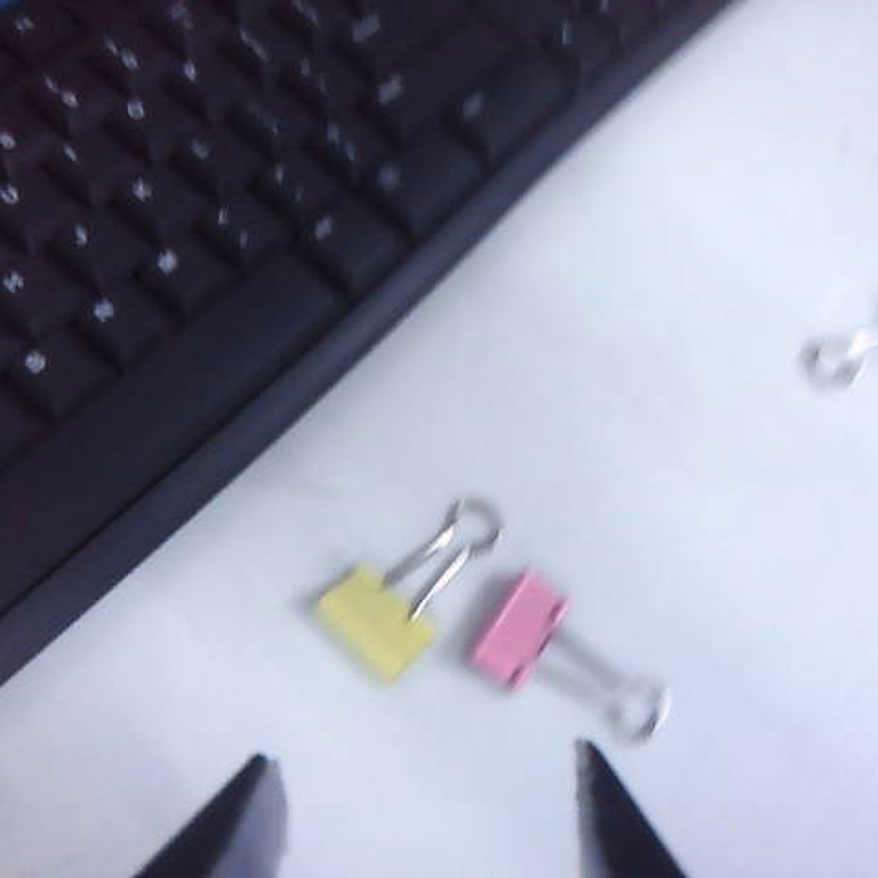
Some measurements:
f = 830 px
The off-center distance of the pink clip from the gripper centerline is 1.1 cm to the right.
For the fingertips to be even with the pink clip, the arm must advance 8.5 cm.
